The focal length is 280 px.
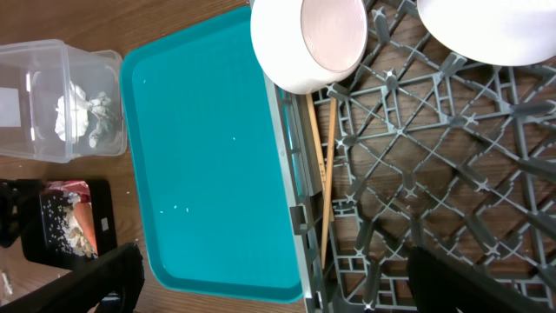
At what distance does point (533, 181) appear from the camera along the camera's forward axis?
0.273 metres

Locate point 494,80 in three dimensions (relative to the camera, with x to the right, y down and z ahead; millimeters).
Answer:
(215, -73, 274)

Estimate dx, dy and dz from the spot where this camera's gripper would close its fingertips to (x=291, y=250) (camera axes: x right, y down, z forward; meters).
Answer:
(0.023, 0.098, 0.297)

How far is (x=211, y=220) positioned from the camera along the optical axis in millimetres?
447

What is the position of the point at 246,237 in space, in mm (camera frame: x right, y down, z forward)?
(-44, 123, 422)

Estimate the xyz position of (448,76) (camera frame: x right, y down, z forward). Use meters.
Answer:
(0.175, -0.080, 0.283)

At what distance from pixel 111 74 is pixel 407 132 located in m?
0.475

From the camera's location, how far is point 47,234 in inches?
25.64

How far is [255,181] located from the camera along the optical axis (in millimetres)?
406

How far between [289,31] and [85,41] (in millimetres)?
503

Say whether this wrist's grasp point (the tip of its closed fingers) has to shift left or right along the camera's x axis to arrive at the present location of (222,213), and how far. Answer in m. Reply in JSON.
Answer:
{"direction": "left", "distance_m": 0.081}

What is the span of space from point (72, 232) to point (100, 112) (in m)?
0.312

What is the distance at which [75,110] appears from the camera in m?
0.426

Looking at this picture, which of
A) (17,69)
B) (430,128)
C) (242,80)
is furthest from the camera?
(17,69)

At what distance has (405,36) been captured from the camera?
310mm

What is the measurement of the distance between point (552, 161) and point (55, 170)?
83.4 centimetres

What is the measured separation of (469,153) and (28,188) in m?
0.673

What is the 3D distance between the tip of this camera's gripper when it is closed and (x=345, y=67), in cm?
21.0

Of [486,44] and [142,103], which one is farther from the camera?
[142,103]

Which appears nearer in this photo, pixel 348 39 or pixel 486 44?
pixel 486 44

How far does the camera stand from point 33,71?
60.8 cm

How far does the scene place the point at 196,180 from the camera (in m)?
0.452

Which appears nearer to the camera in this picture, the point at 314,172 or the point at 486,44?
the point at 486,44

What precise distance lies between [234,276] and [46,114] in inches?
21.27

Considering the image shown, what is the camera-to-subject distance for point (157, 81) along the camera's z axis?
0.469 meters

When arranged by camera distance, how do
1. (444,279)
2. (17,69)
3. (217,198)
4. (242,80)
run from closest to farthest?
(444,279), (242,80), (217,198), (17,69)

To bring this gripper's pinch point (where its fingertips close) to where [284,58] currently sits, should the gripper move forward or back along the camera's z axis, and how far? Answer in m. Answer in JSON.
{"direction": "forward", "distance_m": 0.152}
